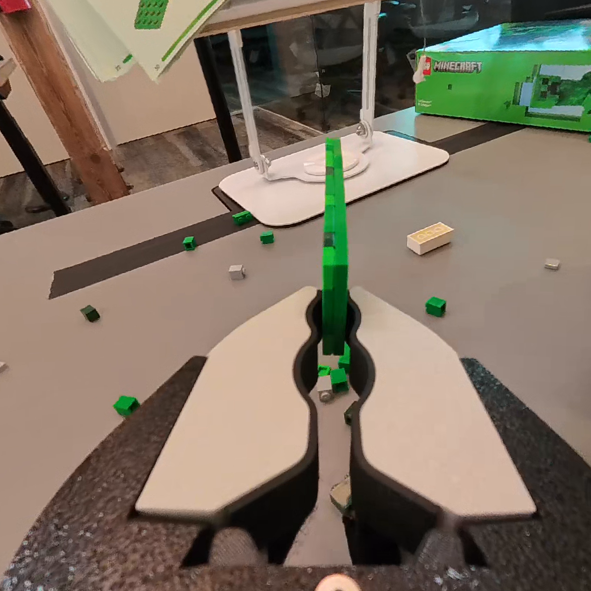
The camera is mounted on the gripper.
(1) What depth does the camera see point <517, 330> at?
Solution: 22.2 cm, roughly.
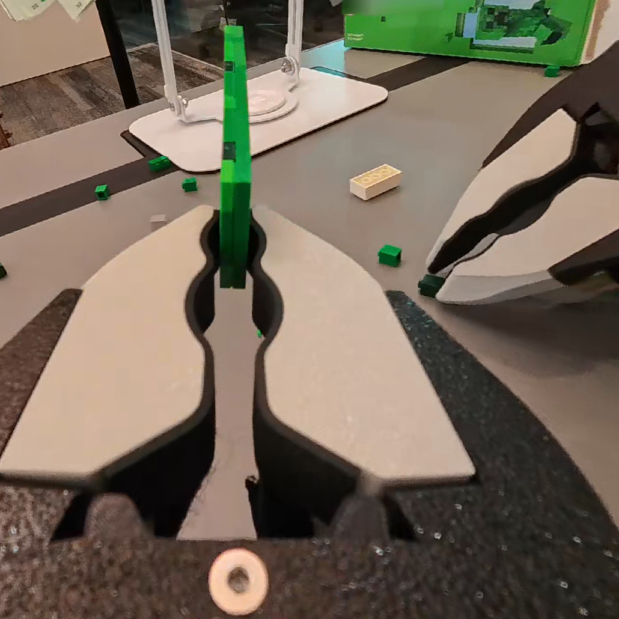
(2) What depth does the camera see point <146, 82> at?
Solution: 272.0 cm, roughly.
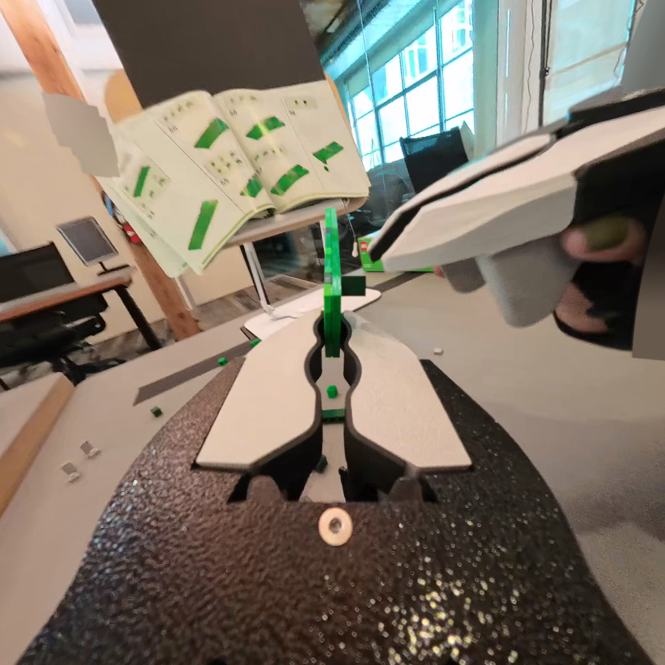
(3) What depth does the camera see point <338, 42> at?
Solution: 406.9 cm, roughly.
